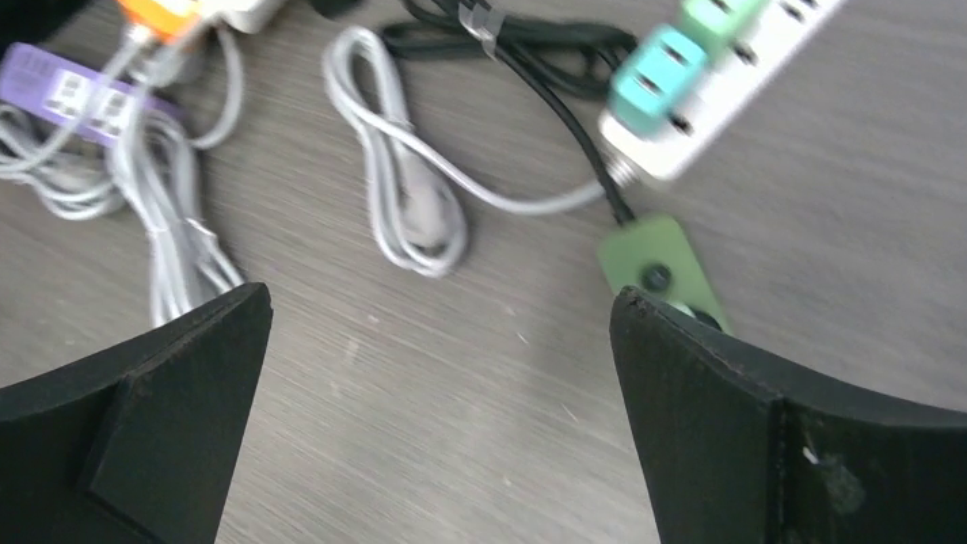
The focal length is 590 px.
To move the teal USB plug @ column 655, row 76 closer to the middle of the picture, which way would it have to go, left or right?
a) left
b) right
a) left
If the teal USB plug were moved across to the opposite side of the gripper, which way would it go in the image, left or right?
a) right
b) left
b) left
